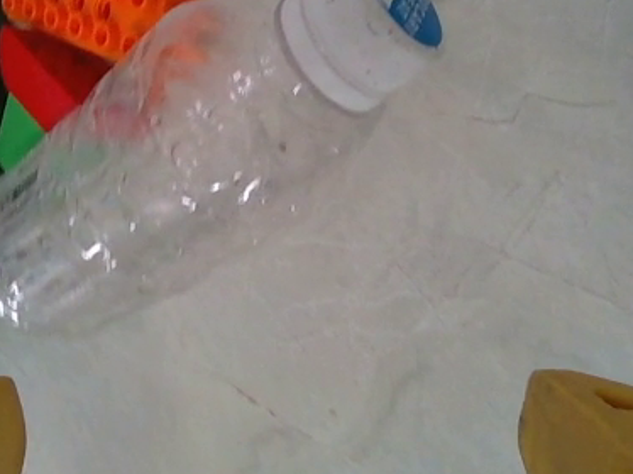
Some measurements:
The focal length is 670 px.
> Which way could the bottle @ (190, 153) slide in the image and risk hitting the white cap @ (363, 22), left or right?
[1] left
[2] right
2
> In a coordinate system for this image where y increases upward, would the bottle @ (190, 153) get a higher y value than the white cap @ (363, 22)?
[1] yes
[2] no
2
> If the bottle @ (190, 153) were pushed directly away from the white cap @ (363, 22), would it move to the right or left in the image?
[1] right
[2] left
2
